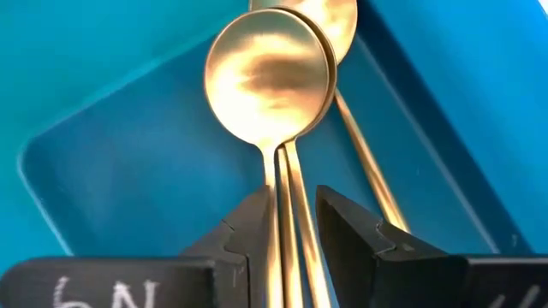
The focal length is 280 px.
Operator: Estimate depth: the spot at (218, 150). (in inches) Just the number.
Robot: 5.2
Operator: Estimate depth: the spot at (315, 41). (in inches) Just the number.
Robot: 4.3
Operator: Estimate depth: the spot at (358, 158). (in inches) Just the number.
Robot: 5.3
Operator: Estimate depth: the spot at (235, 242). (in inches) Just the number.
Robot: 2.5
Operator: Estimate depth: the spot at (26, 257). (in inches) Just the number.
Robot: 4.8
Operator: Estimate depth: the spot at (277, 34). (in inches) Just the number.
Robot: 4.3
